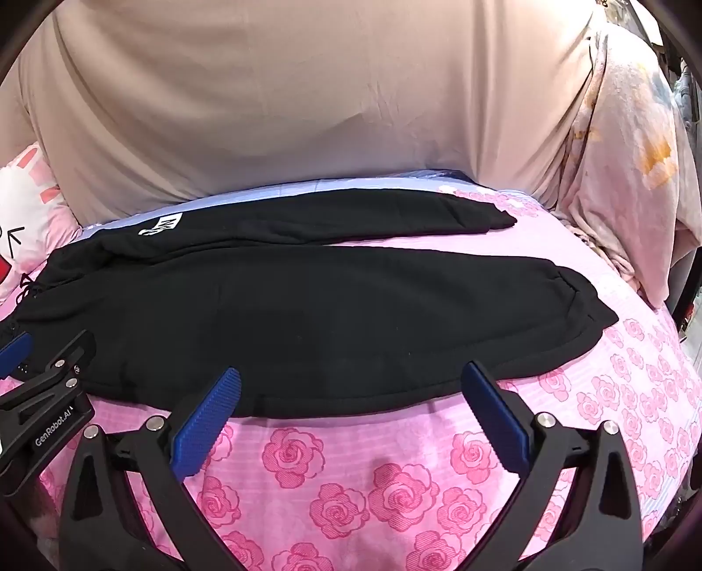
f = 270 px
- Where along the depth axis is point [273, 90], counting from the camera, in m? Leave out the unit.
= 0.333
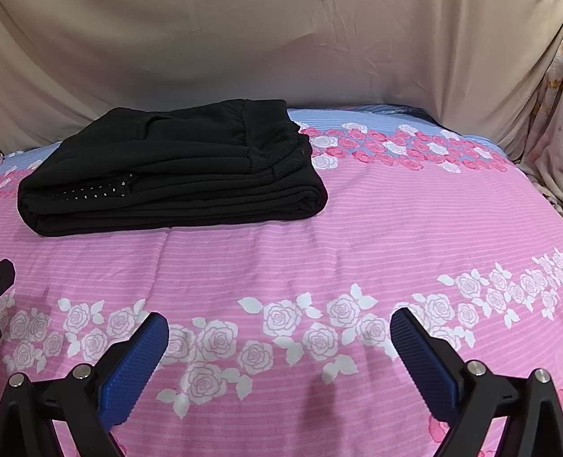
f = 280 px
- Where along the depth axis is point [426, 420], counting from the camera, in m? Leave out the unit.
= 0.110
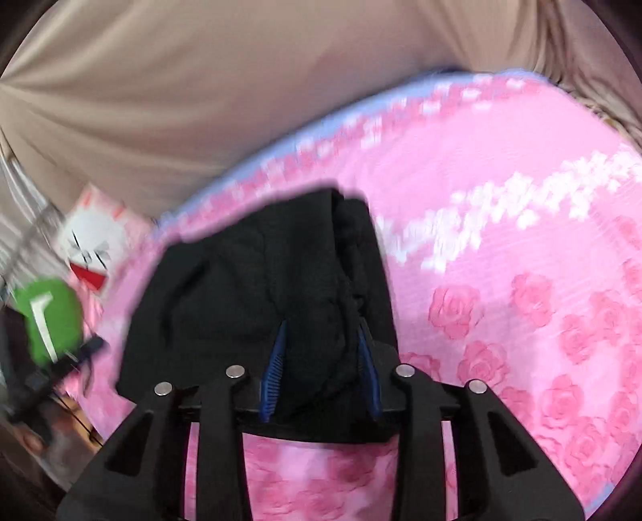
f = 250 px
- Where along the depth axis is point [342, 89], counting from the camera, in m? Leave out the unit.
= 0.409
